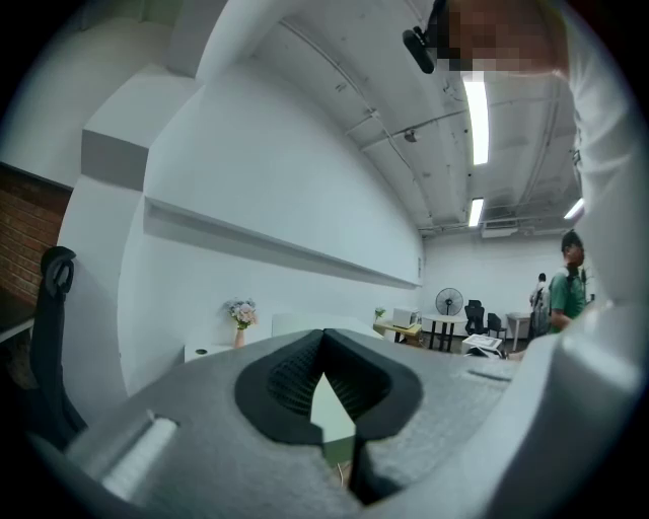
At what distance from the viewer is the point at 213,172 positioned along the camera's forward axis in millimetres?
675

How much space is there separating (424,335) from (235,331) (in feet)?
14.84

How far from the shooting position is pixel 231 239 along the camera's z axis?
2.931 ft

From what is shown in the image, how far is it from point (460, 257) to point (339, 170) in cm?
459.6

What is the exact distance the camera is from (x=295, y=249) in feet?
4.09

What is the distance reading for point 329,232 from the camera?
1315 millimetres

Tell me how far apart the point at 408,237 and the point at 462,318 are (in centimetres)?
211.4

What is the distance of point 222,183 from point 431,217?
12.854 ft

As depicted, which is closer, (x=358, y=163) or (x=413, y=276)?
(x=358, y=163)

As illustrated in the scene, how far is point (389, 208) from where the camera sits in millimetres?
2452

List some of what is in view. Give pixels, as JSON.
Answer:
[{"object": "board", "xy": [330, 406]}]

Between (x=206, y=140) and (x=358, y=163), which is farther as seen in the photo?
(x=358, y=163)

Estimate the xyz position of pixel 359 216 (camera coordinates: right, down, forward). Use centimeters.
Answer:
(40.1, -47.7, 169.8)

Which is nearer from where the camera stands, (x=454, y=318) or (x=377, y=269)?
(x=377, y=269)

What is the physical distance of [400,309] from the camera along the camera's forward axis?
78.82 inches

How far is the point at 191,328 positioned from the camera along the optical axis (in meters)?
0.68

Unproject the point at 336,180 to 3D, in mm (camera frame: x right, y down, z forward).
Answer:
(117, -775, 1440)

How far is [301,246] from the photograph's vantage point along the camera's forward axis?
1.10 meters
